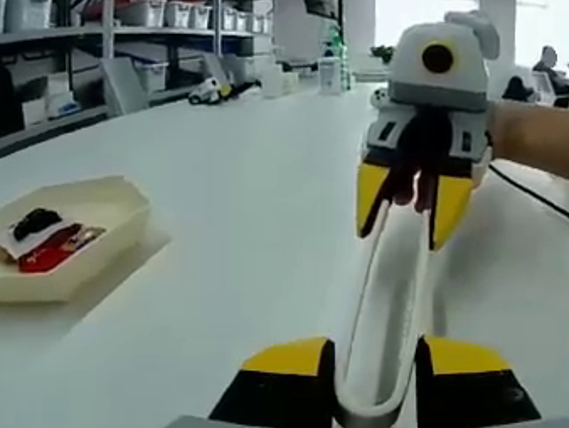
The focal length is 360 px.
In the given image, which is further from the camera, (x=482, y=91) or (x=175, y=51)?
(x=175, y=51)

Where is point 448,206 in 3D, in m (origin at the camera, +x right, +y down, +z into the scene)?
(0.089, -0.003, 0.180)

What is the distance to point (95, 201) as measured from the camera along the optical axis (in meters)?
0.35

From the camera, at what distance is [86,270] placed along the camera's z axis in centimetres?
21.8

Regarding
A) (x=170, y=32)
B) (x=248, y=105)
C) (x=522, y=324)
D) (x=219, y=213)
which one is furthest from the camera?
(x=170, y=32)

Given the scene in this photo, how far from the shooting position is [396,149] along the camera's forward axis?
22.3 centimetres

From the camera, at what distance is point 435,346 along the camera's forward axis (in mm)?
98

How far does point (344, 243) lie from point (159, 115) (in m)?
0.98

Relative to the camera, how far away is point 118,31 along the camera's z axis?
215.5cm

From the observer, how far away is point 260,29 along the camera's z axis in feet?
13.63

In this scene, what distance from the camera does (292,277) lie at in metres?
0.23

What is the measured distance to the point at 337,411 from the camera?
0.09 meters

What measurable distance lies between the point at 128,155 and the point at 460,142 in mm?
537

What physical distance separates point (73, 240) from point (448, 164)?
0.972ft

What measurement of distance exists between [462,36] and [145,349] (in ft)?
0.94

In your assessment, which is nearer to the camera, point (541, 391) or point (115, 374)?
point (541, 391)

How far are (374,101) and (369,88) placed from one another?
2.068 feet

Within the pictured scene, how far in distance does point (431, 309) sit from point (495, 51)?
201mm

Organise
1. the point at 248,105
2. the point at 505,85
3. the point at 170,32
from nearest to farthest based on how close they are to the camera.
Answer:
the point at 248,105 < the point at 170,32 < the point at 505,85

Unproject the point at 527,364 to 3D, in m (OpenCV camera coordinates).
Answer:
(0.110, 0.077, 0.130)

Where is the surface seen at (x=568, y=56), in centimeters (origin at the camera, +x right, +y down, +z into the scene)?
(437.6, -249.2, 387.1)

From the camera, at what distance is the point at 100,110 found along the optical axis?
212.1 cm

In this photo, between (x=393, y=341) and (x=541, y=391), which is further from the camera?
(x=393, y=341)
